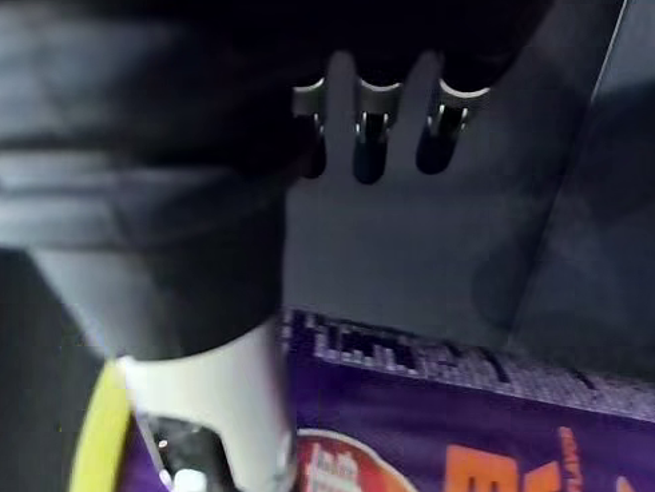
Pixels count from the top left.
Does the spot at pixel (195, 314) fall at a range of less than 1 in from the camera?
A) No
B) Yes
A
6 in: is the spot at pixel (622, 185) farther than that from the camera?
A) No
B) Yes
B
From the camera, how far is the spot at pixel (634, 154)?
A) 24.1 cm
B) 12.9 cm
A
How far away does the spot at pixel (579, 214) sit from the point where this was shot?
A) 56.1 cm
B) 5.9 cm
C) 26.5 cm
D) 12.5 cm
C
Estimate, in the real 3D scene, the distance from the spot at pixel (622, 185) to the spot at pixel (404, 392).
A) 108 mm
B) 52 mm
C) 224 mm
C
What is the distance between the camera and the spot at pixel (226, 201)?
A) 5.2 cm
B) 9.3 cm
A
